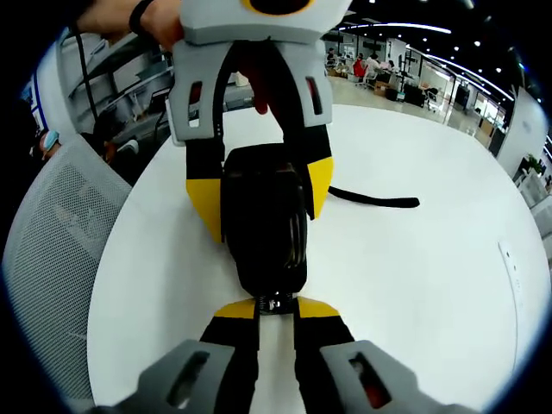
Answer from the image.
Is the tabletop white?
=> Yes, the tabletop is white.
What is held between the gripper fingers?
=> A dark, rounded black object is held between the gripper fingers.
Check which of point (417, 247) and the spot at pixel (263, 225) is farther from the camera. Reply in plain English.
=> Given point (417, 247) and the spot at pixel (263, 225), the farther one from the lens is point (417, 247).
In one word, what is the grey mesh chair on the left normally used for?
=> Sitting
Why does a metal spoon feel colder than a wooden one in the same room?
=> Metal conducts heat away from your hand faster than wood does.
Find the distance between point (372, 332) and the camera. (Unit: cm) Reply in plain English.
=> The depth at point (372, 332) is 10 cm.
